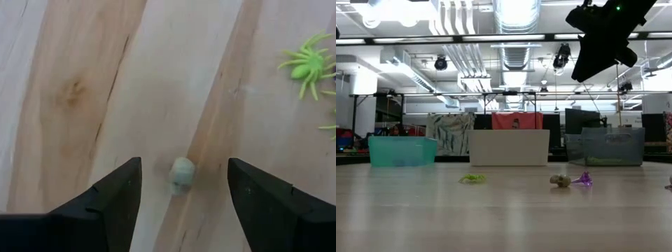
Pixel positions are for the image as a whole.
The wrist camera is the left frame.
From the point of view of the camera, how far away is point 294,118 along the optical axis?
118 millimetres

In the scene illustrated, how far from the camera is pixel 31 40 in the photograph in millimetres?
104

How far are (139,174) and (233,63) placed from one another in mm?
71

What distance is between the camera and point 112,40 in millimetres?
107

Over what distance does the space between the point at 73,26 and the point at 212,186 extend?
10.5cm

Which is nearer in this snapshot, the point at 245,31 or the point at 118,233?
the point at 118,233

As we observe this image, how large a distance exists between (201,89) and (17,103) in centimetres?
8.9

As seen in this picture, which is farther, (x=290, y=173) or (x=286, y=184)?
(x=290, y=173)

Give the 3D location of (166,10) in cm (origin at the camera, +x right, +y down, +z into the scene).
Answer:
(-0.1, -5.5, 10.8)

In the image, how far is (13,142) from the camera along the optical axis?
10.9 cm

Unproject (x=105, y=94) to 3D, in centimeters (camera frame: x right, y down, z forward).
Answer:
(-3.0, -1.5, 11.0)

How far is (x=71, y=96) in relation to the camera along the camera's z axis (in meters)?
0.109

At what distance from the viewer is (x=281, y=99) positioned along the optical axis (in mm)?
117

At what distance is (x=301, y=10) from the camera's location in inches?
4.42

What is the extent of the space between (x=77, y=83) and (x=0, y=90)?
0.036 m

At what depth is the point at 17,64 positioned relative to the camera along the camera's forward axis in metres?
0.105

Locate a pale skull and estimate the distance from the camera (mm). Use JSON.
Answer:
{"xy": [182, 175], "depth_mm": 117}
